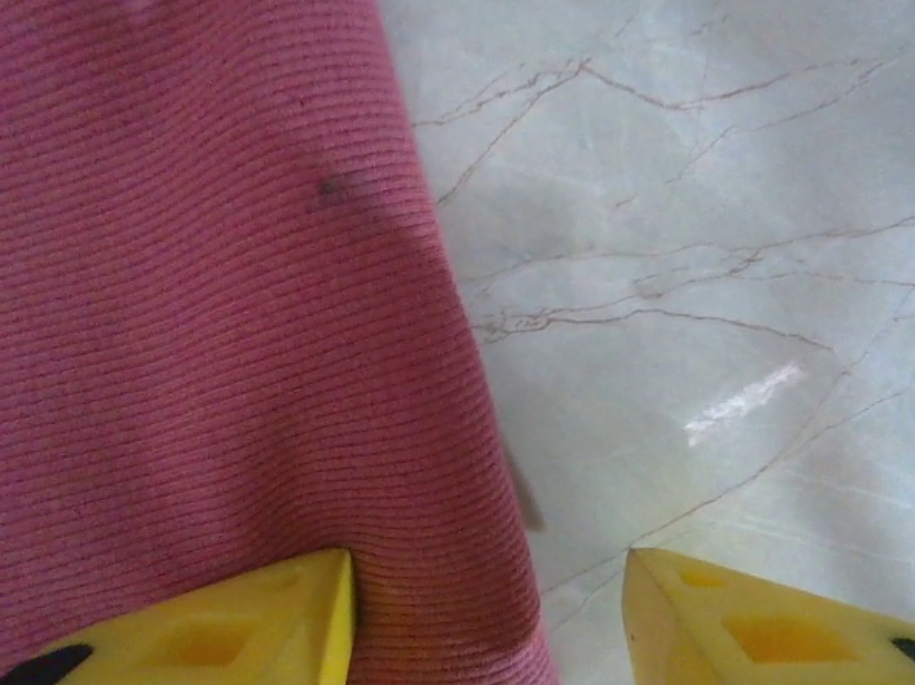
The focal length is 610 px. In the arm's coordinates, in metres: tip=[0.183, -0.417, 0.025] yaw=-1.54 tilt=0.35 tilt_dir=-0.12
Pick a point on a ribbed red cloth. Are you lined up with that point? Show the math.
Ribbed red cloth: at (241, 377)
Spot straight below the gripper: (490, 581)
Gap right in the picture ≈ -0.034 m
Gap up in the picture ≈ 0.032 m
Picture right, in the arm's axes = (cos(yaw), sin(yaw)) = (cos(-1.54), sin(-1.54)) = (0.031, -1.000)
Picture up, in the arm's axes = (-sin(yaw), cos(yaw)) = (1.000, 0.031)
Move = gap right * picture right + gap up * picture up = -0.034 * (0.031, -1.000) + 0.032 * (1.000, 0.031) = (0.031, 0.035) m
Goal = tip + move = (0.183, -0.417) + (0.031, 0.035) = (0.214, -0.382) m
Length of the move = sqrt(0.031^2 + 0.035^2) = 0.047 m
Lined up (within 0.02 m)? 0.047 >= 0.02, so no
